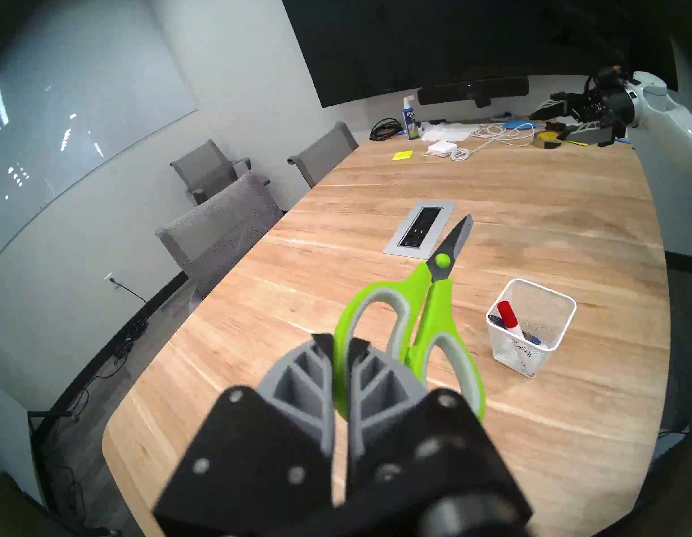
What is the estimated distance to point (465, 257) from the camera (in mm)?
604

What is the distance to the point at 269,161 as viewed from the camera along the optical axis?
2.235 meters

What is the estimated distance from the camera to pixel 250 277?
0.813 m

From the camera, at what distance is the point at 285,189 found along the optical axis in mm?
2392

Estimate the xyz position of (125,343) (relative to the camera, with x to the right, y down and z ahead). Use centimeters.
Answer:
(-178.0, 60.6, 197.1)

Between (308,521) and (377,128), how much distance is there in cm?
164.2

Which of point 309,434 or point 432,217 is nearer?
point 309,434

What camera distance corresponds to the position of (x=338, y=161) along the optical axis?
53.09 inches

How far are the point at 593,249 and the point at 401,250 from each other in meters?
0.420

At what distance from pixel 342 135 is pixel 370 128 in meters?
0.275

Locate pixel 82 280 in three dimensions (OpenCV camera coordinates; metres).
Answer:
(-1.967, 0.089, 1.729)

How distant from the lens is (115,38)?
58.30 inches

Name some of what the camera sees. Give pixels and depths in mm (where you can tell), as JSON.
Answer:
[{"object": "white wire-mesh pen holder", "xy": [530, 326]}, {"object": "red cap", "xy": [509, 316], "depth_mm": 346}, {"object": "scissors", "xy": [420, 315]}]

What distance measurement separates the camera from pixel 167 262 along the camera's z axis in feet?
7.358

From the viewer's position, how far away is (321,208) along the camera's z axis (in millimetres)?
1003

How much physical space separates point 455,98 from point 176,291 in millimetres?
2546

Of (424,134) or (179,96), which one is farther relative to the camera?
(179,96)

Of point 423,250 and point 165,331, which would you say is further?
point 165,331
